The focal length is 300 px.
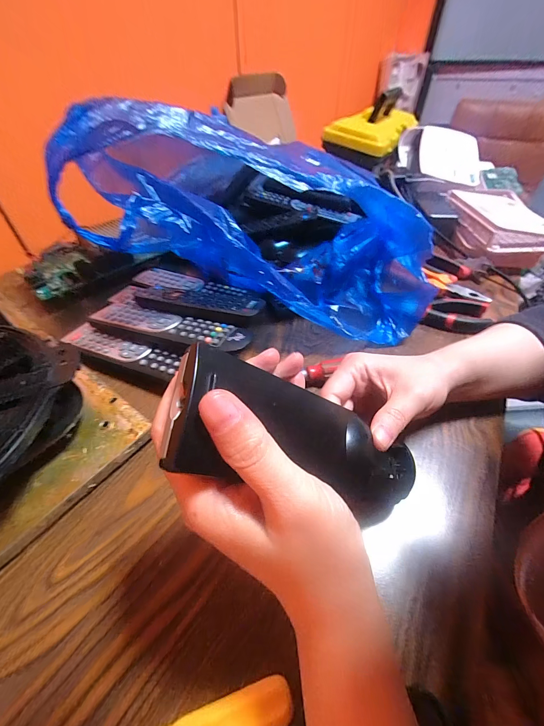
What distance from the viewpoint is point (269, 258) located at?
1.528 ft

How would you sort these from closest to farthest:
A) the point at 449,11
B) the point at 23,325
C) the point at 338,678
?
the point at 338,678
the point at 23,325
the point at 449,11

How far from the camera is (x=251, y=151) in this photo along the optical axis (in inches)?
11.92

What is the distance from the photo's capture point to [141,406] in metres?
0.29

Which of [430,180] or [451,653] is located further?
[430,180]

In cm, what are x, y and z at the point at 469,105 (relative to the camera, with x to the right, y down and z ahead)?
(62.9, -81.9, 94.3)

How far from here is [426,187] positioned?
0.56 metres

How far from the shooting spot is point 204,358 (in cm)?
11.6

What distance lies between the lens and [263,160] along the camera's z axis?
302mm

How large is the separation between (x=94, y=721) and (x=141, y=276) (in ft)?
1.39

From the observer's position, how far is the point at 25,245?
0.48 m

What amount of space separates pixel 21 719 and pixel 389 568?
0.730ft

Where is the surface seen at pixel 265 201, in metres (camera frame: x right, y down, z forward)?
(-0.011, -0.269, 0.492)

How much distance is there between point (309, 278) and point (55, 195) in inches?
9.92

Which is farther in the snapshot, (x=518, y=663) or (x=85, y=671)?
(x=518, y=663)

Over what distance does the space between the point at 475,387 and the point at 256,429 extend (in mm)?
236

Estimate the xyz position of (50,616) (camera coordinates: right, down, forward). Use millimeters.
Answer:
(-137, 157, 184)

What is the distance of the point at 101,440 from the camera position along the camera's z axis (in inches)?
10.30

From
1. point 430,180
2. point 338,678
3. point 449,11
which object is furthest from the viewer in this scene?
point 449,11

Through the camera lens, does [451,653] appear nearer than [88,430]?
Yes

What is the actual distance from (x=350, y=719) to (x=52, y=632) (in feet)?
0.60

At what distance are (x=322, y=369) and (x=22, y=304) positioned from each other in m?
0.42

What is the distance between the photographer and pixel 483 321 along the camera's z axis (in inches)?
14.03
